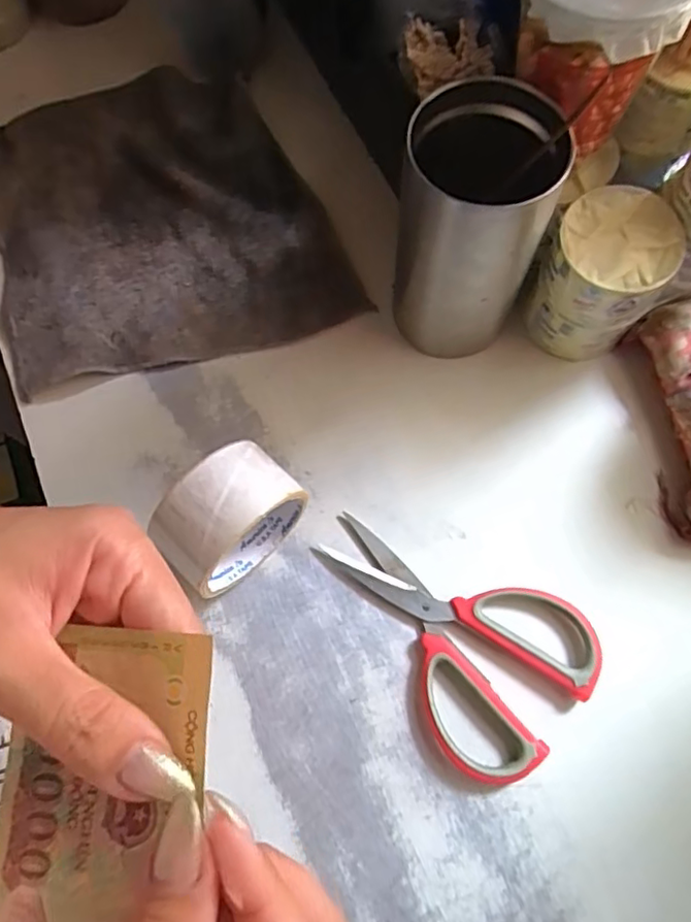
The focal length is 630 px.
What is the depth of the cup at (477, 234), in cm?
40.3
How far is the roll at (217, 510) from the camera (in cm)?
38.1
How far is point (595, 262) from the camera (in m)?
0.393
